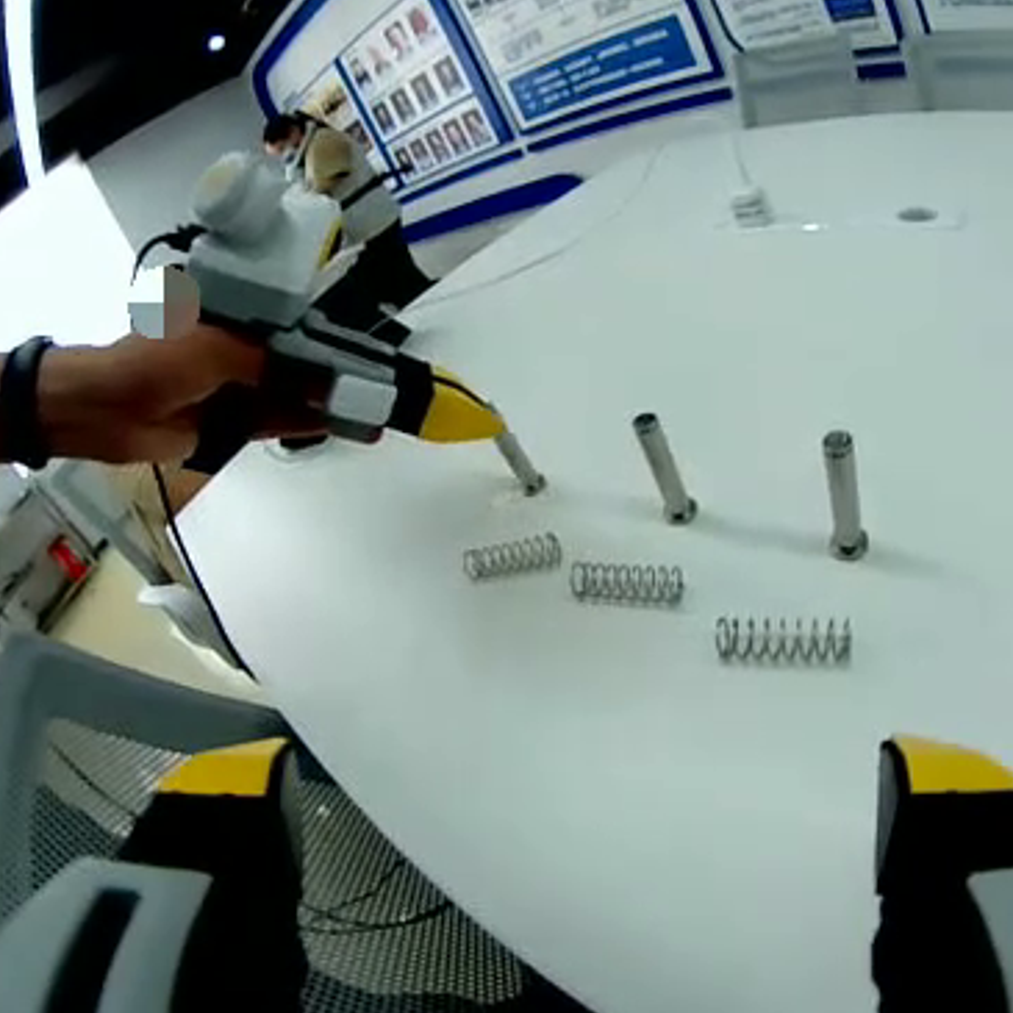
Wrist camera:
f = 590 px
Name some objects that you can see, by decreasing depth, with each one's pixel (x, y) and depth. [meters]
- gray mesh chair: [806, 79], 1.544 m
- metal spring: [542, 550], 0.298 m
- metal bolt: [678, 506], 0.276 m
- metal spring: [592, 581], 0.266 m
- metal bolt: [847, 537], 0.221 m
- metal spring: [736, 639], 0.216 m

